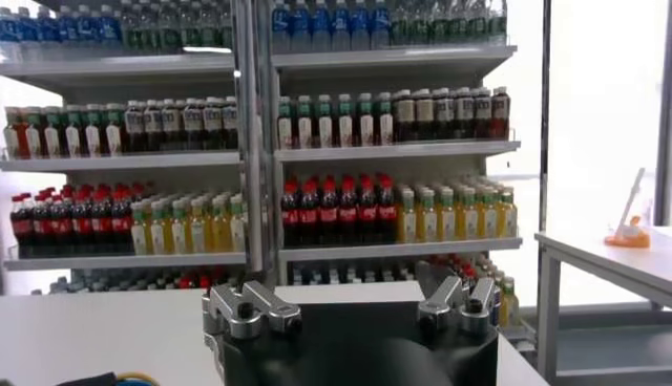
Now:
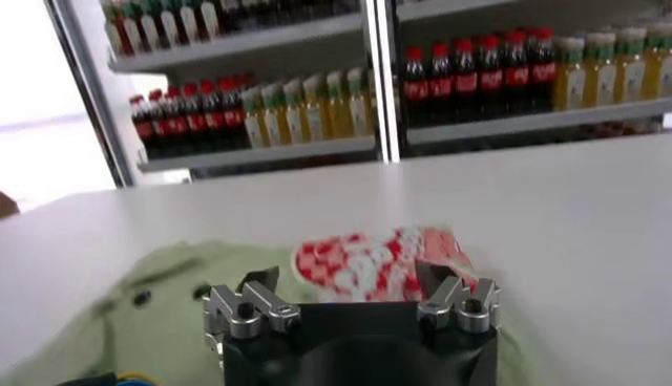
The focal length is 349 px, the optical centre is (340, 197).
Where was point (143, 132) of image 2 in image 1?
[20, 230]
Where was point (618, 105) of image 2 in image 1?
[440, 242]
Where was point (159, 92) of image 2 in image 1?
[48, 193]
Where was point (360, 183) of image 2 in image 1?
[182, 309]
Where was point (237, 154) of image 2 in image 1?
[119, 259]
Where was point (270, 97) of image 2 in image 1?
[159, 209]
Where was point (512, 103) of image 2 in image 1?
[365, 233]
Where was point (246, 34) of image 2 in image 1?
[145, 154]
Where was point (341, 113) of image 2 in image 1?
[223, 230]
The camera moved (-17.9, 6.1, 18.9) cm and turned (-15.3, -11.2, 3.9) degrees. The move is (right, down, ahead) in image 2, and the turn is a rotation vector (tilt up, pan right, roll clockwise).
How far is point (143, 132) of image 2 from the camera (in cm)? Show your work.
Match in image 1: (20, 230)
Lens distortion: small
With the camera's turn undone = (20, 230) rotated by (15.3, 11.2, -3.9) degrees = (127, 155)
Parallax in y = 155 - 132 = 23 px
Pixels from centre = 155 - 197 = -42 px
Depth = (focal length * move down - pixels from centre * move ahead) / parallax = (349 * 6.1 - (-42) * 18.9) / 23 = (2128.9 - (-793.8)) / 23 = 2922.7 / 23 = 127.1 cm
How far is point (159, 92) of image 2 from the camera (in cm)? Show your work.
Match in image 1: (48, 193)
Lens distortion: small
With the camera's turn undone = (48, 193) rotated by (15.3, 11.2, -3.9) degrees = (140, 120)
Parallax in y = 120 - 92 = 28 px
Pixels from centre = 120 - 197 = -77 px
Depth = (focal length * move down - pixels from centre * move ahead) / parallax = (349 * 6.1 - (-77) * 18.9) / 28 = (2128.9 - (-1455.3)) / 28 = 3584.2 / 28 = 128.0 cm
